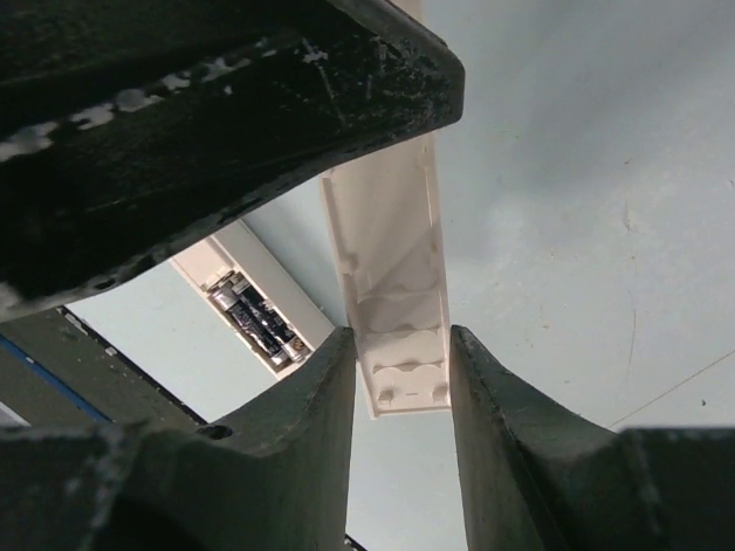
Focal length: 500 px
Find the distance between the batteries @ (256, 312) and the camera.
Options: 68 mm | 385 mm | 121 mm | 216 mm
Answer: 216 mm
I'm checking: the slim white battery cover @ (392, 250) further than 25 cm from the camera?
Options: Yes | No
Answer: No
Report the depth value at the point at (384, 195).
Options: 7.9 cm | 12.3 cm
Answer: 12.3 cm
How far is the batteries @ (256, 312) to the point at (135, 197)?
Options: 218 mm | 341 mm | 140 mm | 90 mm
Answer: 140 mm
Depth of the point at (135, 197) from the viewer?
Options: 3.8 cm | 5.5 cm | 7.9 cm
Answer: 7.9 cm
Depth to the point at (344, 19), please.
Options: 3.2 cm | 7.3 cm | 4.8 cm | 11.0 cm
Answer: 7.3 cm
